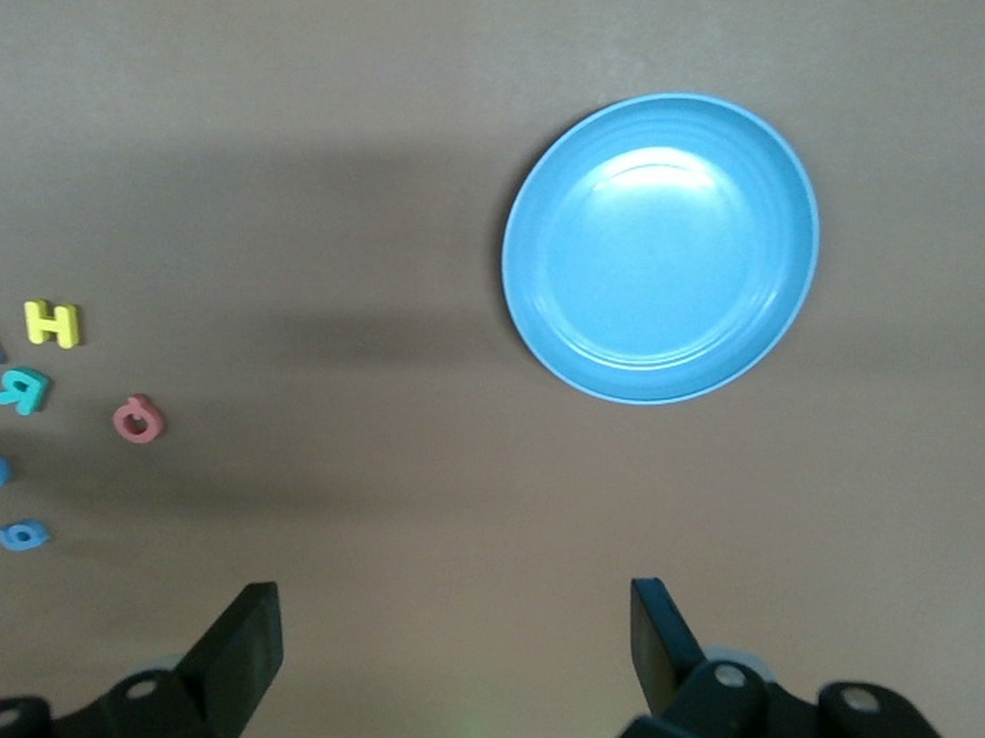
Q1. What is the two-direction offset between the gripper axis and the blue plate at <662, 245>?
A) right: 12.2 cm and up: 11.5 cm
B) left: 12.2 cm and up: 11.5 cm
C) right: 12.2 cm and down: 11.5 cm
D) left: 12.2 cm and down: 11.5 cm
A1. A

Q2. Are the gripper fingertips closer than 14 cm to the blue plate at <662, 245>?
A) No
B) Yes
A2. A

